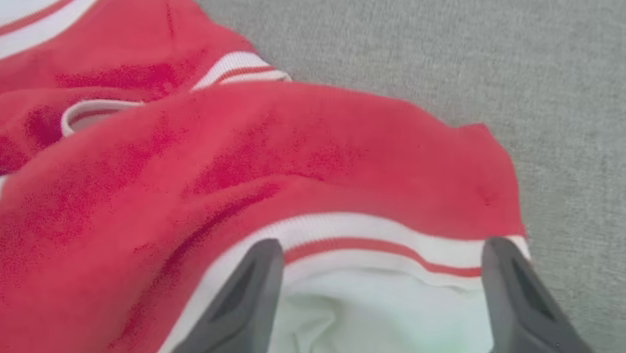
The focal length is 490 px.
So is the point at (369, 88) further from the camera than 0.29 metres, would you say? Answer yes or no.
Answer:
No.
So is the point at (348, 19) further from the camera than 0.3 metres, would you say? Answer yes or no.
Answer:
No.
So is the point at (120, 106) further from the camera than 0.3 metres, would you say? Answer yes or no.
Answer:
No.
So is the point at (602, 188) further from the camera than 0.4 metres, would you say? Answer yes or no.
Answer:
No.
So is the point at (305, 6) further from the camera than 0.4 metres, would you say? Answer yes or no.
Answer:
No.
So is the point at (585, 266) further from the camera than 0.3 metres, would you say? Answer yes or no.
Answer:
No.
